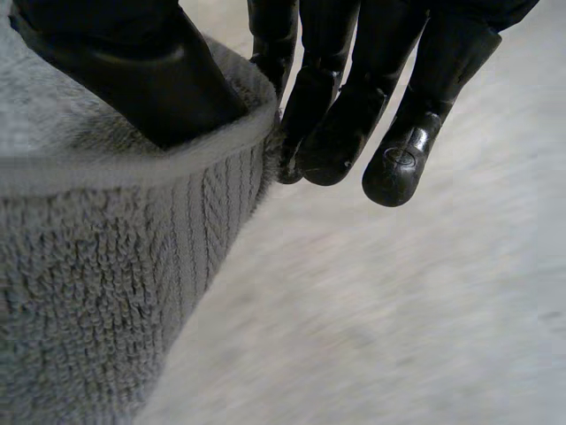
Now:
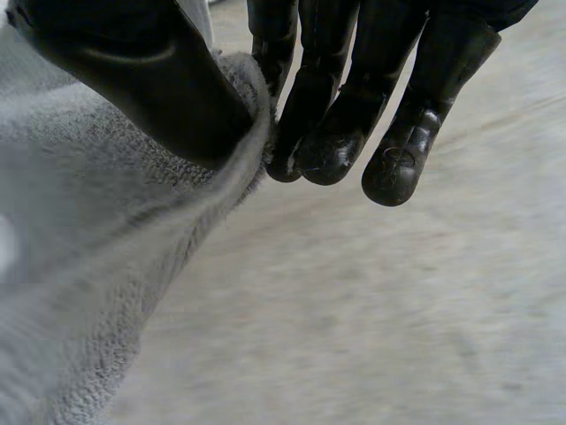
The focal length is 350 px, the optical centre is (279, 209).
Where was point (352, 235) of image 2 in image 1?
[232, 262]
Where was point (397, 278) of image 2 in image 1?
[284, 294]
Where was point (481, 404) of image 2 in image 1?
[377, 390]
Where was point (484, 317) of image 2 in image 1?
[365, 309]
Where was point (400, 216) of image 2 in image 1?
[275, 231]
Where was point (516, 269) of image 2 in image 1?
[384, 257]
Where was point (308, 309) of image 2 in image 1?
[202, 352]
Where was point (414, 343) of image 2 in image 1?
[311, 354]
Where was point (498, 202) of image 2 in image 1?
[358, 198]
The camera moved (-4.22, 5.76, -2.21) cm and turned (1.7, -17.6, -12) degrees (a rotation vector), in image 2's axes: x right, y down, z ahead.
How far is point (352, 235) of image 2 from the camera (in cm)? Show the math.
Match in image 1: (232, 262)
Lens distortion: small
With the camera's turn undone = (232, 262) rotated by (-1.7, 17.6, 12) degrees = (328, 273)
Parallax in y = 273 − 235 = 38 px
Pixels from centre = 273 − 209 = 64 px
Depth = (focal length × move down − pixels from centre × move ahead) ÷ parallax = (350 × 5.76 − 64 × (-2.21)) ÷ 38 = (2016 − (-141.44)) ÷ 38 = 2157.44 ÷ 38 = 56.8 cm
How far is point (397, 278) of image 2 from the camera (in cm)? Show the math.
Match in image 1: (284, 294)
Lens distortion: small
With the camera's turn undone = (284, 294) rotated by (-1.7, 17.6, 12) degrees = (375, 320)
Parallax in y = 320 − 278 = 42 px
Pixels from centre = 320 − 209 = 111 px
Depth = (focal length × move down − pixels from centre × move ahead) ÷ parallax = (350 × 5.76 − 111 × (-2.21)) ÷ 42 = (2016 − (-245.31)) ÷ 42 = 2261.31 ÷ 42 = 53.8 cm
